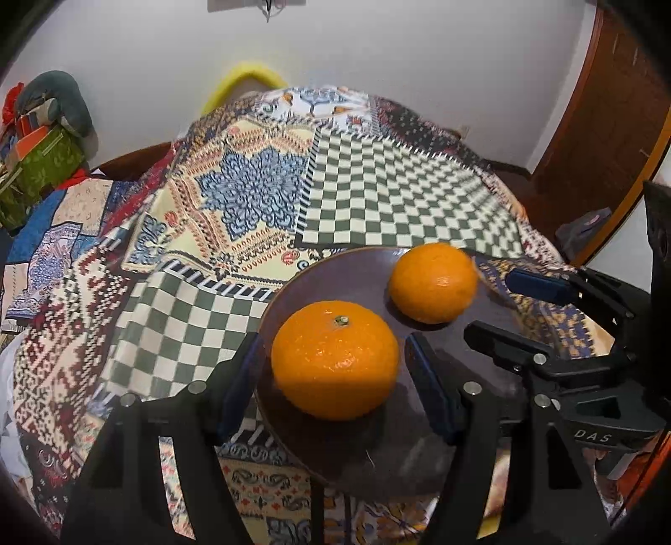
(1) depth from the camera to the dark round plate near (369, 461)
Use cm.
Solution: 11.1
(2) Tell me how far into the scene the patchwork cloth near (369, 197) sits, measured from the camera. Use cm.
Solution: 26.5
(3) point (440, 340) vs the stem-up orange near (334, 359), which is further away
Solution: point (440, 340)
